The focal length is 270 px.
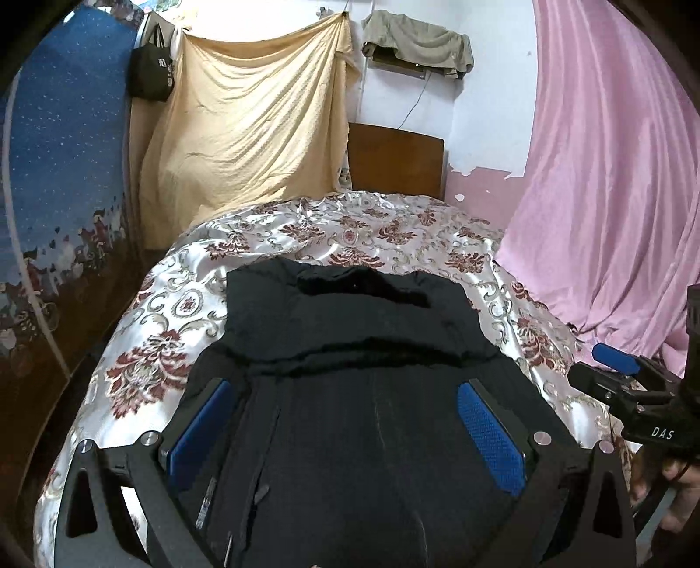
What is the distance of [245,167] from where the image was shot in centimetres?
114.5

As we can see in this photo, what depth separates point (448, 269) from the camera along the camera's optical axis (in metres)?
0.802

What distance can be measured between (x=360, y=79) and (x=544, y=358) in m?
1.947

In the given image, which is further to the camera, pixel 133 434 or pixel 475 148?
pixel 475 148

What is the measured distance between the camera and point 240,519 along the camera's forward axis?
15.4 centimetres

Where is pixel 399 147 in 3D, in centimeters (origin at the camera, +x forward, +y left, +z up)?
(161.2, -37.1, 108.6)

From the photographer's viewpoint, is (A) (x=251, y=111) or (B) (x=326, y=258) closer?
(B) (x=326, y=258)

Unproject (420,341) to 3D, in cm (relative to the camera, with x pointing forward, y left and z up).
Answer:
(39.0, -11.1, -5.5)

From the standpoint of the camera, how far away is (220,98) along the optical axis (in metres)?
1.072

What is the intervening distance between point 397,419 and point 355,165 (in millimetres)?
1693

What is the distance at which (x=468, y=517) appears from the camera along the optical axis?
181 millimetres

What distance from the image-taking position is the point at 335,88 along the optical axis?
131.1 cm

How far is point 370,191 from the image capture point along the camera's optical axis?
5.648 ft

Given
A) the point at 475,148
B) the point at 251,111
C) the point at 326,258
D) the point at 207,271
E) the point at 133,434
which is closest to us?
the point at 133,434

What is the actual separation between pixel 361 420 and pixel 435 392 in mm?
118

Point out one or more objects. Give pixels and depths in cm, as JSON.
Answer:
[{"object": "large black padded garment", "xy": [351, 348], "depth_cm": 37.6}, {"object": "shiny white satin spread", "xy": [167, 306], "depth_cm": 44.1}]

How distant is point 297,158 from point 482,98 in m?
1.272

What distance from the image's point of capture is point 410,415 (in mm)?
319
